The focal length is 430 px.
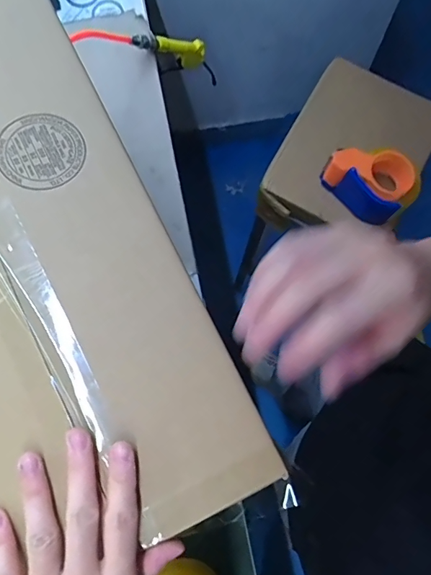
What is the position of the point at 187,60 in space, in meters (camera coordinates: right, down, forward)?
(-0.052, -0.428, 0.858)

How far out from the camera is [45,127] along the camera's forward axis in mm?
326

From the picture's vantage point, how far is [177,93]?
4.591 feet

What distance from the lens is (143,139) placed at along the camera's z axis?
2.340 feet

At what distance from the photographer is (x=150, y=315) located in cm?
29.9

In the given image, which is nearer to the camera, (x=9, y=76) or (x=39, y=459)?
(x=39, y=459)

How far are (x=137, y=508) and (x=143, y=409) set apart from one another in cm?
6.5

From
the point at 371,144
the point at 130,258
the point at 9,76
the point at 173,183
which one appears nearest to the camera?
the point at 130,258

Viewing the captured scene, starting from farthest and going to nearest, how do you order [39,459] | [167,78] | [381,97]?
[167,78], [381,97], [39,459]

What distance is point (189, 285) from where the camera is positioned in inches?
11.86

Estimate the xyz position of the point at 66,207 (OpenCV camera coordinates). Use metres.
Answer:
(-0.104, -0.055, 0.310)

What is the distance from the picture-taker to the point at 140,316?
29.9 cm

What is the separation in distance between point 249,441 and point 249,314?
0.296 ft

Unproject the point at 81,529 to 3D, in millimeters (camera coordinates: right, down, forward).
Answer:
(-77, 138, 236)

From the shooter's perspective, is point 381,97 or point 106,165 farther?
point 381,97

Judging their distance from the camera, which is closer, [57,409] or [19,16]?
[57,409]

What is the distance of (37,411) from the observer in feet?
0.88

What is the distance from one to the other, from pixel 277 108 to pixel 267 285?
4.287 feet

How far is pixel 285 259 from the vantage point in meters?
0.25

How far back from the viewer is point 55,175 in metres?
0.32

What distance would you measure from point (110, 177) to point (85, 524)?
9.00 inches

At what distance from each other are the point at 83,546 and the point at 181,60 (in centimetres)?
85.7

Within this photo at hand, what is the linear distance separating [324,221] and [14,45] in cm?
55.5
